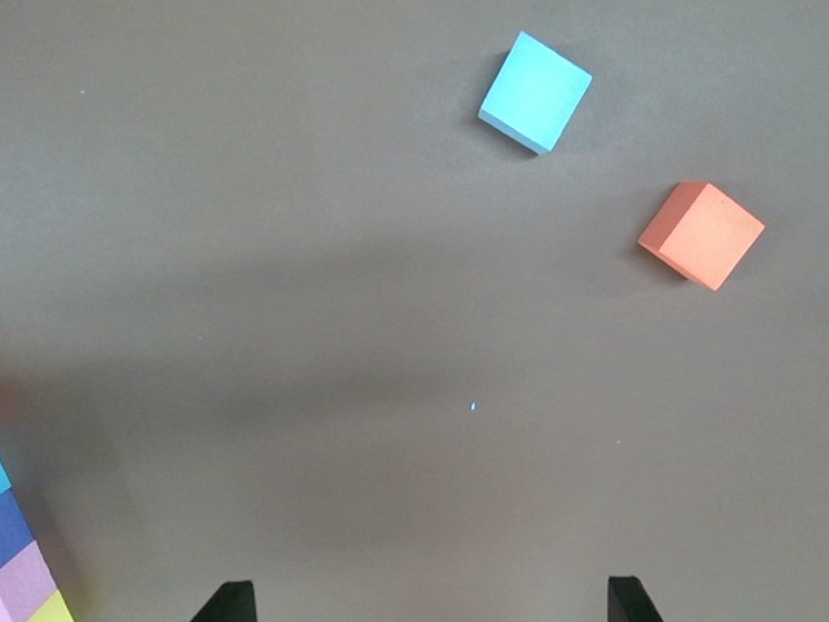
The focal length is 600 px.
The light blue cube @ [538, 88] is positioned to the gripper's right.
The remaining forward travel before the fingers are even with the light blue cube @ [538, 88] is 28.9 cm.
The up/down offset of the light blue cube @ [538, 88] from the tool axis, in the gripper's own frame, is 23.1 cm up.
